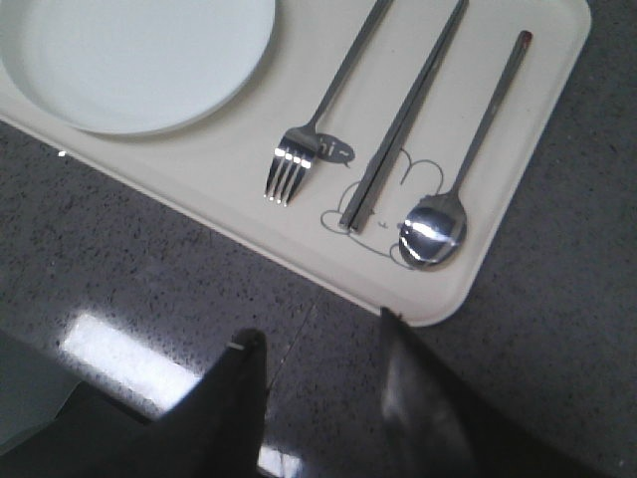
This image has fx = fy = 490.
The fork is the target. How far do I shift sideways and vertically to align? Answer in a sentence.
1.4 cm left and 1.2 cm up should do it.
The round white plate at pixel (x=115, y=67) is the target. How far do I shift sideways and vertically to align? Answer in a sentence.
14.0 cm left and 5.5 cm up should do it.
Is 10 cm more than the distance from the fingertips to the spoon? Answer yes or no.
no
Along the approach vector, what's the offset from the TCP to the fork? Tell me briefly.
Roughly 20.7 cm ahead of the tips.
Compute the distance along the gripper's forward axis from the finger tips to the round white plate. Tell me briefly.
Approx. 25.1 cm.
